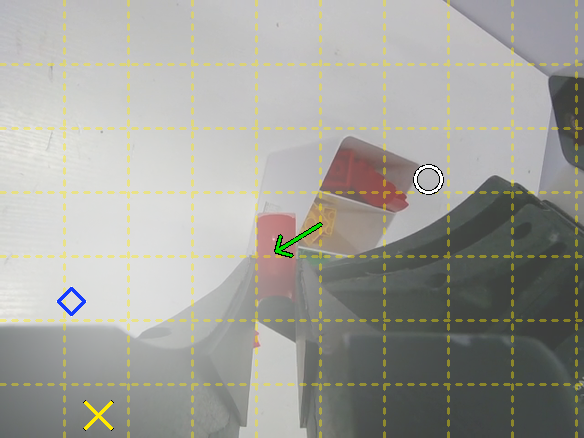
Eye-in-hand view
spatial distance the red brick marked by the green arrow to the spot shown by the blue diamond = 26 cm
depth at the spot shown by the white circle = 53 cm
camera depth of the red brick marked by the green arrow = 14 cm
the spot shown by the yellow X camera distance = 3 cm
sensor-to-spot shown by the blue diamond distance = 31 cm
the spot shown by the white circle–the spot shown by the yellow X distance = 55 cm
